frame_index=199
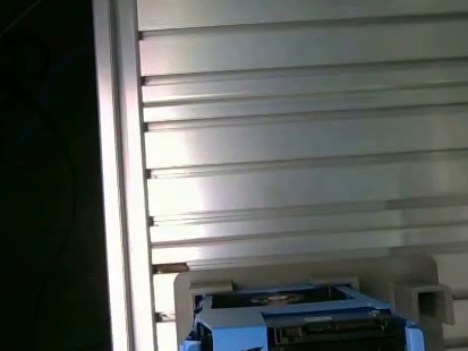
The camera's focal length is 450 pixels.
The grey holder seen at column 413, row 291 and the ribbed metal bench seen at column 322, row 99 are 17.2cm apart.
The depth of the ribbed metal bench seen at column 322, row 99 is 38.7cm.
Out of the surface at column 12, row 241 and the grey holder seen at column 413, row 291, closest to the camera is the grey holder seen at column 413, row 291.
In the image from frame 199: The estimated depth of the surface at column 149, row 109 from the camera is 38.1cm.
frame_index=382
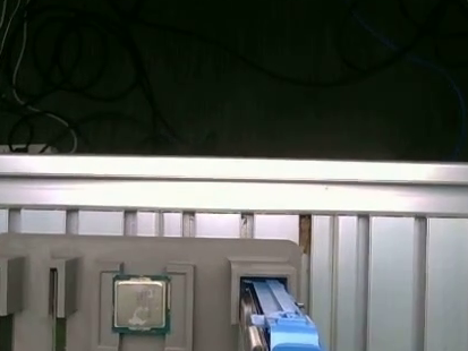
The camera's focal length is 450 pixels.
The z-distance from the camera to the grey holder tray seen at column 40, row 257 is 28.9cm.
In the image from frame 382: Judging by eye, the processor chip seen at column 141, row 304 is 28.0cm from the camera.
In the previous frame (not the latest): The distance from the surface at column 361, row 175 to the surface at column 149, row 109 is 18.7cm.
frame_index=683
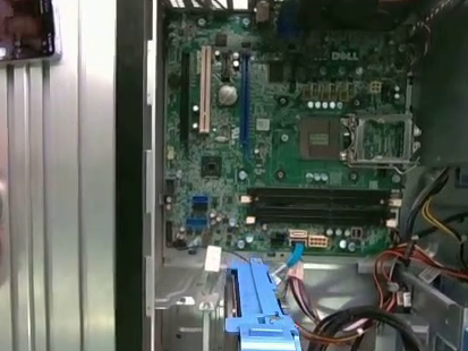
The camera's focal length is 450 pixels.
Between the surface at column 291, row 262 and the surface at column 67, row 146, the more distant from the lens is the surface at column 67, row 146.
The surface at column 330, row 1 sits 34.2cm from the camera.
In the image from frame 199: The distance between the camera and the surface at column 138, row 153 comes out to 37.7cm.
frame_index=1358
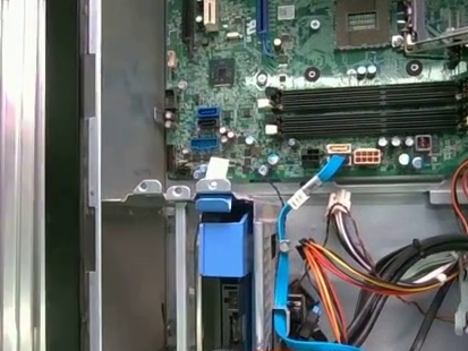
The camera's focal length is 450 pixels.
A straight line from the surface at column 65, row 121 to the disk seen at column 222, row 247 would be 10.0cm long.
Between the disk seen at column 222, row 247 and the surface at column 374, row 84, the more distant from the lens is the surface at column 374, row 84.
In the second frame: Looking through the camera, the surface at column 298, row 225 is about 30.6cm away.
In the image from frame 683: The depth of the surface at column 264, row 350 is 13.1cm.
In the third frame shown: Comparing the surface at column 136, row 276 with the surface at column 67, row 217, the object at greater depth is the surface at column 67, row 217.
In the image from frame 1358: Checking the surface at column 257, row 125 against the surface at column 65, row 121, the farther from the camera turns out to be the surface at column 257, row 125.
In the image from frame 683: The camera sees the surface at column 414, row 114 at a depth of 44.3cm.
